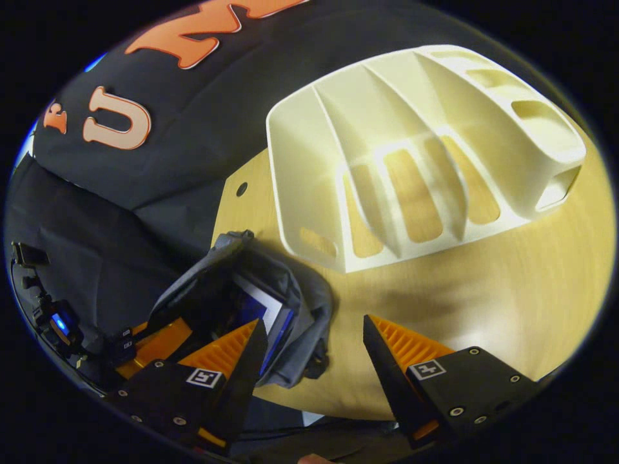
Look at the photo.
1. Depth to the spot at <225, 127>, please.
48.2 cm
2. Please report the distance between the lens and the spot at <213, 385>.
5.5 cm
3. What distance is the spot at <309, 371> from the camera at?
23.8 cm
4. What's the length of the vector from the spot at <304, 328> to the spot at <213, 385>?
21.0 cm
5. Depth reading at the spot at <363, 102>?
23.0 cm
